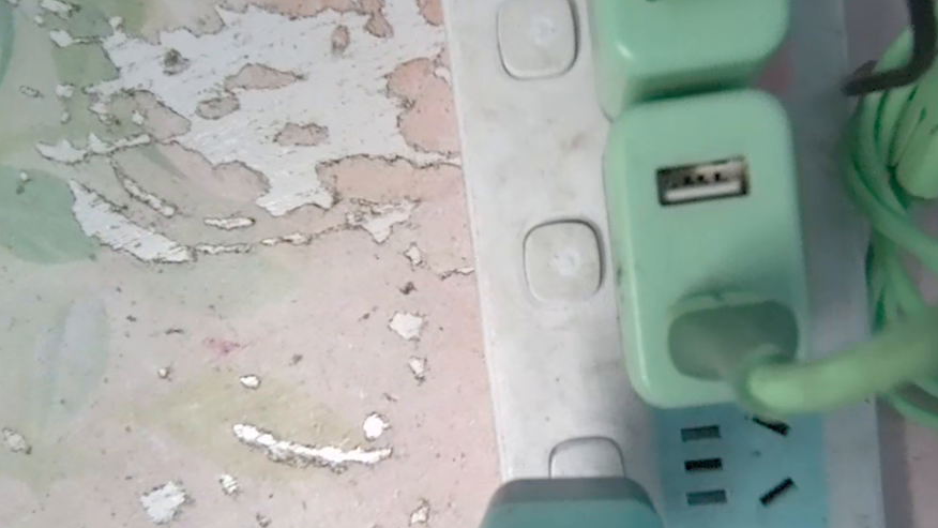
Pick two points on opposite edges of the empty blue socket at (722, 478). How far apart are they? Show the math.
Actual size ≈ 3.3 cm
Endpoints: (662, 483), (826, 471)
Apparent size = √((826 - 662)² + (483 - 471)²) = 164 px
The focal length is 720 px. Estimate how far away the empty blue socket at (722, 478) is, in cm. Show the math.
Distance from the camera = focal length · actual size / apparent size = 720 · 3.3 / 164 = 14.5 cm
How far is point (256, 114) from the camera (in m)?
0.177
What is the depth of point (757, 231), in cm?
9.8
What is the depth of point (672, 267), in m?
0.098
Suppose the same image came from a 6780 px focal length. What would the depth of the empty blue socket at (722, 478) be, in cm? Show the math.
Distance from the camera = focal length · actual size / apparent size = 6780 · 3.3 / 164 = 136.4 cm
